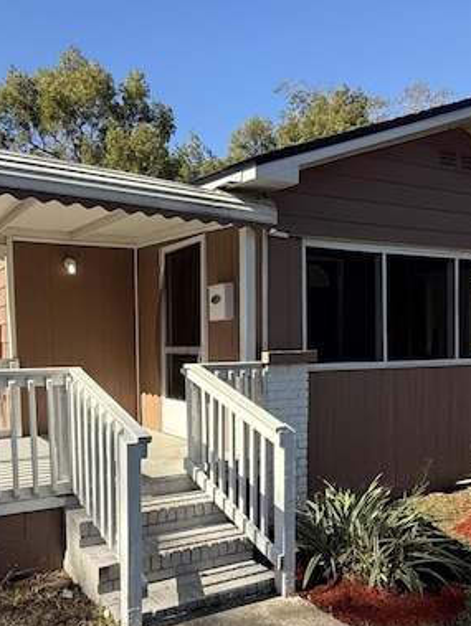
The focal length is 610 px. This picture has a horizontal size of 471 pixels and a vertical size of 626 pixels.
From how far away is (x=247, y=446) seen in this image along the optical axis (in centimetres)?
438

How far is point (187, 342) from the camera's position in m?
6.52

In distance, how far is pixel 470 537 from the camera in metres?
5.27

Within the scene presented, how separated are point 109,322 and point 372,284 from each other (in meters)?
2.95

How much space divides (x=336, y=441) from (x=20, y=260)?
383cm

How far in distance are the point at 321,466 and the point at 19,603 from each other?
330 centimetres

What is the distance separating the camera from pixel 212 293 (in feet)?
20.2

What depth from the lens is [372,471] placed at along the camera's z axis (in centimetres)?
648

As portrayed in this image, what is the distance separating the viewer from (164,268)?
6.90 m

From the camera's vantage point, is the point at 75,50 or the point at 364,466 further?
the point at 75,50

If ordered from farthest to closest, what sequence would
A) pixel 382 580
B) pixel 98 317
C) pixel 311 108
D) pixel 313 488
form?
pixel 311 108 > pixel 98 317 > pixel 313 488 > pixel 382 580

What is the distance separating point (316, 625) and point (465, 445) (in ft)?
14.0

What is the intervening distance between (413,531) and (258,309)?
2321 millimetres

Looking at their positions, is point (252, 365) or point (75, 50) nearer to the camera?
point (252, 365)

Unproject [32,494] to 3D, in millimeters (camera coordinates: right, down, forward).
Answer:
(-1442, 1290, 4084)

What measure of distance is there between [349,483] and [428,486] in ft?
3.83

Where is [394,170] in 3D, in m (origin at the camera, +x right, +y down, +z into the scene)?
(1.58, -1.41, 6.76)

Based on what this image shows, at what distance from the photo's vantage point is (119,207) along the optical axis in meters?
4.56

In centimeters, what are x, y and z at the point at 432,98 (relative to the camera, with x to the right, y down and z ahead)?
(785, -859, 2758)

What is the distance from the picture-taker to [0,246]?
6834mm

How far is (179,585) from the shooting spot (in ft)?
12.3

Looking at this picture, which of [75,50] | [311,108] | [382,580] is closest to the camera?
[382,580]

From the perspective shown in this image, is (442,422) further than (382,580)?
Yes
